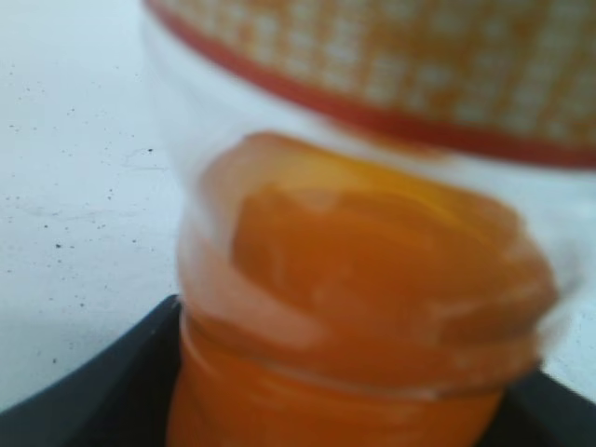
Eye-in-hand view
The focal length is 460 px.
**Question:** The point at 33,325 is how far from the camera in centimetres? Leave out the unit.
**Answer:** 17.1

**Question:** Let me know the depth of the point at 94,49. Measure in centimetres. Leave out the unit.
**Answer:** 33.4

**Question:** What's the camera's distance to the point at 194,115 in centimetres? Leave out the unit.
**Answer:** 28.2

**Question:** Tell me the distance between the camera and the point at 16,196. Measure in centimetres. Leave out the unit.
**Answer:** 21.7

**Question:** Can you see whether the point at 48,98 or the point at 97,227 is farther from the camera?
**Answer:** point at 48,98

